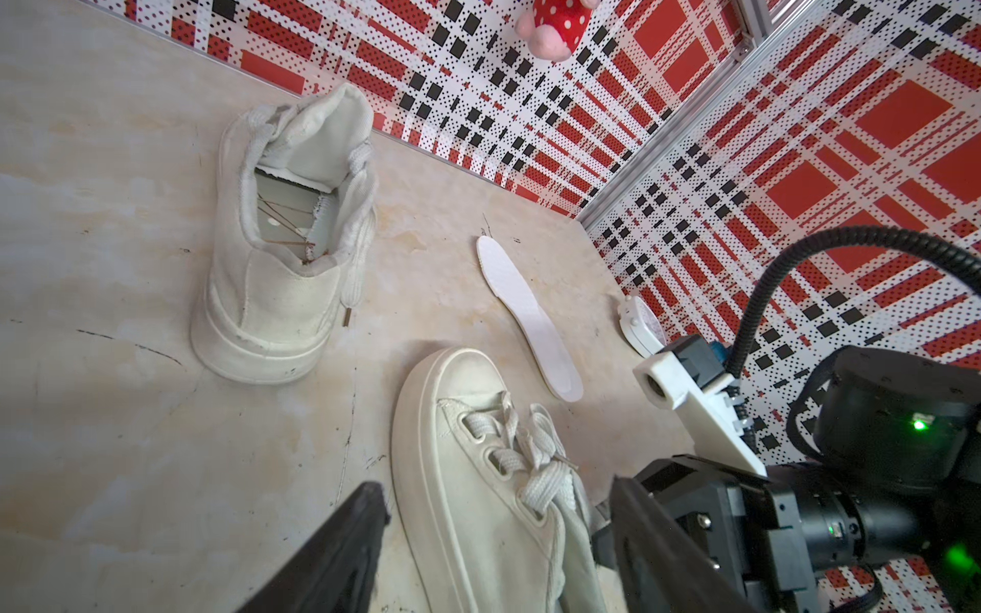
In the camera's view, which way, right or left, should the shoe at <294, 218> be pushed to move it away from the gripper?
left
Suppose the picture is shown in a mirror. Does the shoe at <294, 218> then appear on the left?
no
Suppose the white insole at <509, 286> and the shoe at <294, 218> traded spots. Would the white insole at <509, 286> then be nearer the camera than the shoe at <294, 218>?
yes
